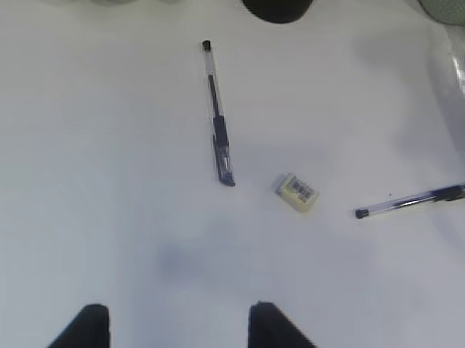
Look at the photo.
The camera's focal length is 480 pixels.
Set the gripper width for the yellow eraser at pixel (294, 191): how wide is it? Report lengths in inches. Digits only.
1
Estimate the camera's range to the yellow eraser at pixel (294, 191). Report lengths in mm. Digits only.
429
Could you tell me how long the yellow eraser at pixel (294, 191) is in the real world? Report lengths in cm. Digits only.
3
